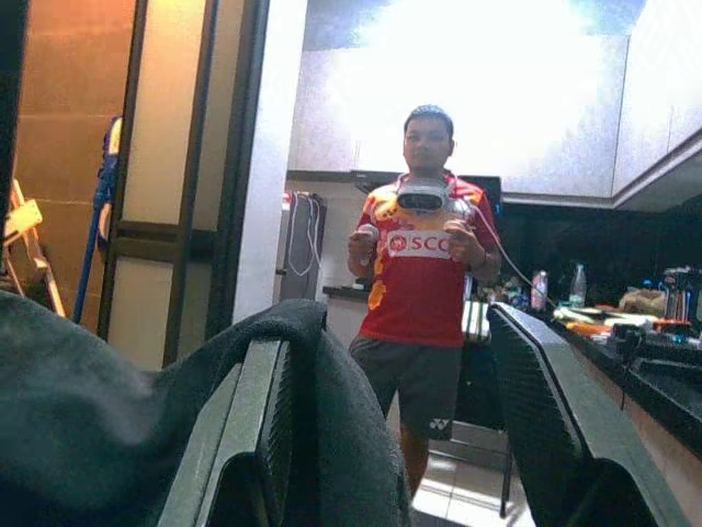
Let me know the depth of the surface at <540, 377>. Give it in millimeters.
81 millimeters
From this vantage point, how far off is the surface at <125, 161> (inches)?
43.2 inches
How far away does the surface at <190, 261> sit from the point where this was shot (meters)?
1.021 meters
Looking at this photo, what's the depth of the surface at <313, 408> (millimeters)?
102 millimeters
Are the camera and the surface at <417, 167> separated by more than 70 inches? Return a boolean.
false
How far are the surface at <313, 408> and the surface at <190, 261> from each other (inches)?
39.0 inches
